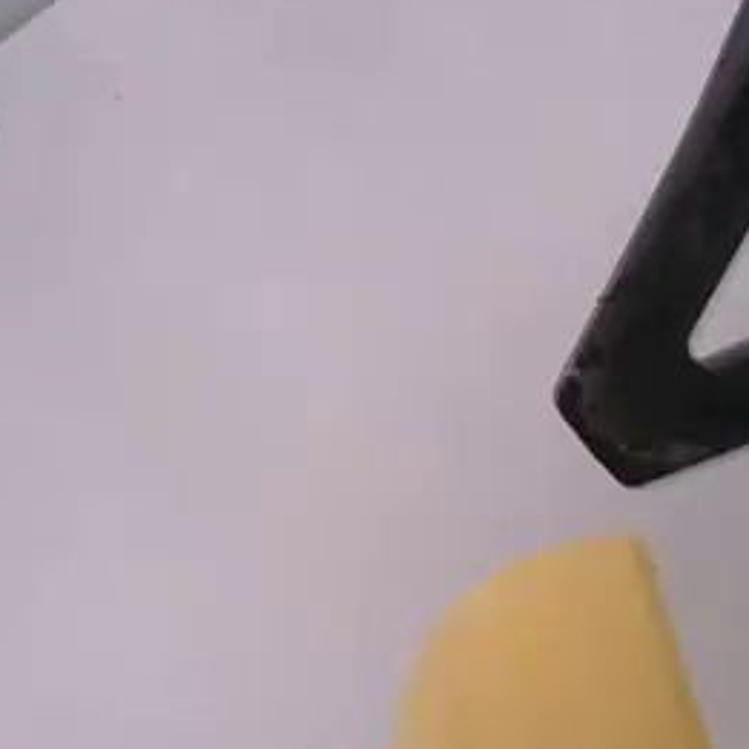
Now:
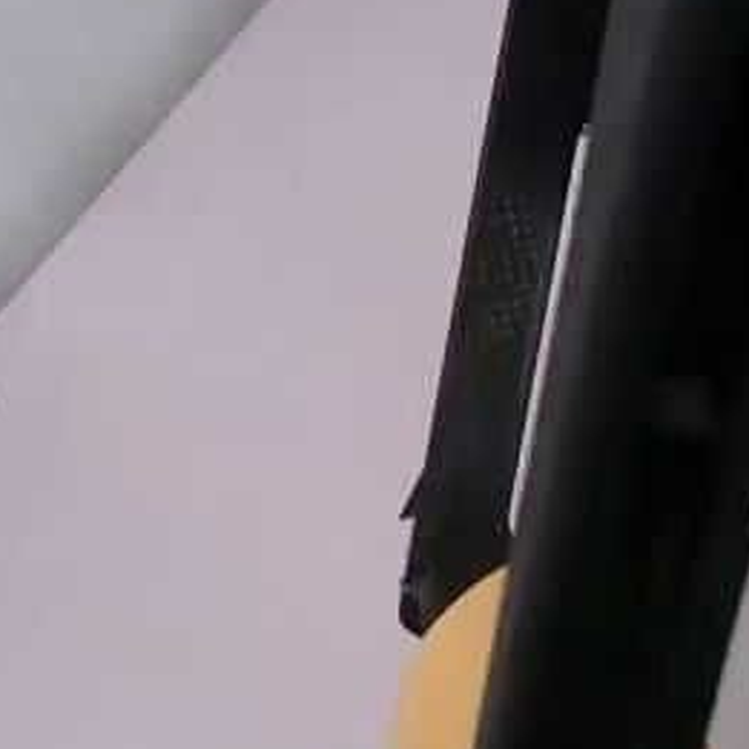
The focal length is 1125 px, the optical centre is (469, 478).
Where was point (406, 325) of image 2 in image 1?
[464, 172]
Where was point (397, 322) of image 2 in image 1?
[456, 166]
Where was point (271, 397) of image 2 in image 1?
[306, 208]
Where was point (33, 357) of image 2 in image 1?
[52, 90]
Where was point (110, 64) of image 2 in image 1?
out of view
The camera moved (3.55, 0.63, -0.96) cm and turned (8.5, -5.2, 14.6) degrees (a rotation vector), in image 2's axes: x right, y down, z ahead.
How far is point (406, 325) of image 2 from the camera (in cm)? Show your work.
In image 1: (464, 172)
Lens distortion: small
With the camera's turn undone = (464, 172) rotated by (-8.5, 5.2, -14.6) degrees = (510, 342)
Shift in x = 510 - 406 = 104 px
Pixels from centre = 510 - 469 = 41 px
Depth = (focal length × move right - pixels from centre × move ahead) / shift = (1125 × 3.55 - 41 × (-0.96)) / 104 = (3993.75 - (-39.36)) / 104 = 4033.11 / 104 = 38.8 cm
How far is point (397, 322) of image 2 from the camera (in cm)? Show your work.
In image 1: (456, 166)
Lens distortion: small
With the camera's turn undone = (456, 166) rotated by (-8.5, 5.2, -14.6) degrees = (501, 338)
Shift in x = 501 - 397 = 104 px
Pixels from centre = 501 - 469 = 32 px
Depth = (focal length × move right - pixels from centre × move ahead) / shift = (1125 × 3.55 - 32 × (-0.96)) / 104 = (3993.75 - (-30.72)) / 104 = 4024.47 / 104 = 38.7 cm
